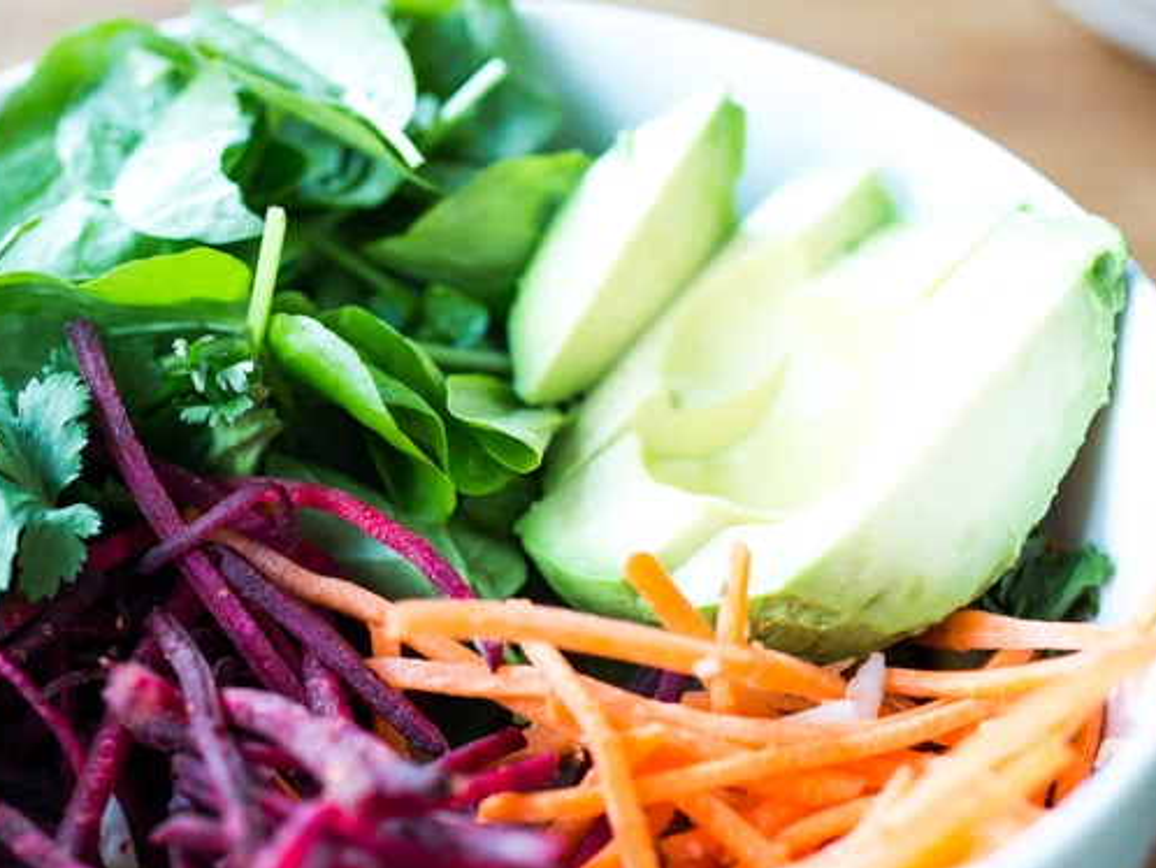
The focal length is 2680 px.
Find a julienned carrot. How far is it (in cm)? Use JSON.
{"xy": [750, 762], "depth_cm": 25.6}
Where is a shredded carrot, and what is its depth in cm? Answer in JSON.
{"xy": [613, 641], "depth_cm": 25.9}
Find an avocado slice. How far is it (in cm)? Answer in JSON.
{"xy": [883, 435], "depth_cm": 29.3}
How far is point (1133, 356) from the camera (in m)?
0.291
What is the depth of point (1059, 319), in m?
0.287
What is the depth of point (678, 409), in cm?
31.4
